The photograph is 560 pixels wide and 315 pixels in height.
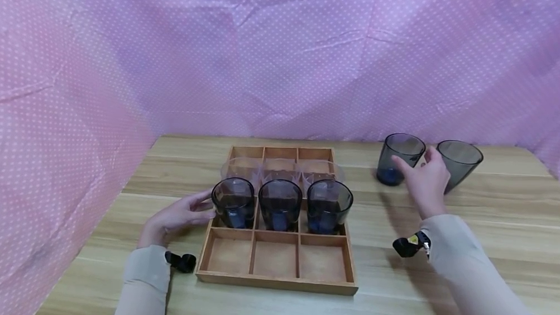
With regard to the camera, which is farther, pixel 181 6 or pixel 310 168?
pixel 310 168

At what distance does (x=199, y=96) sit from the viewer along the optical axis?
641 mm

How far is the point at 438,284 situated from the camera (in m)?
0.46

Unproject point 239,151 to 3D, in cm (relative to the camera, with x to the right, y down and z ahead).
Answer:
(-10.8, -1.8, 67.4)

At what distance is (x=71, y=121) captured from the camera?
0.44m

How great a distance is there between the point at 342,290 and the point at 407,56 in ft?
1.54

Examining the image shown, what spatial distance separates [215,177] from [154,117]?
28.2 cm

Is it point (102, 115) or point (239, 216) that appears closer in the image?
point (239, 216)

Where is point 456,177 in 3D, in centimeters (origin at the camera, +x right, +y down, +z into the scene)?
(34.1, 4.1, 53.9)

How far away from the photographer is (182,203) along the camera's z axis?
496 millimetres

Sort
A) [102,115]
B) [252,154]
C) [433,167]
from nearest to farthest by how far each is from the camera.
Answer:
[433,167] < [102,115] < [252,154]

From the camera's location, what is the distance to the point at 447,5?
43.1 centimetres

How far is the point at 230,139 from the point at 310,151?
243 millimetres

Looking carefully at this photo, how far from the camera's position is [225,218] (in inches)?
19.51

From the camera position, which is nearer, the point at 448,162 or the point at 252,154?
the point at 448,162

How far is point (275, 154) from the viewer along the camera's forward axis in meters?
0.66

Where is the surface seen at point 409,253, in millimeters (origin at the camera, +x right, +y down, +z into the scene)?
(207, 172, 448)

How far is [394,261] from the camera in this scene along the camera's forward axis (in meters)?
0.49

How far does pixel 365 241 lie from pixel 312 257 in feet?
0.35

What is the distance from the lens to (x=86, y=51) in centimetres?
50.0

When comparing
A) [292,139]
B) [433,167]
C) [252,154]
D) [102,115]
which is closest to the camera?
[433,167]

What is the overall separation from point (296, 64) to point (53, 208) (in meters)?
0.54

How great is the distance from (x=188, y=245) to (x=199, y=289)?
0.292 ft
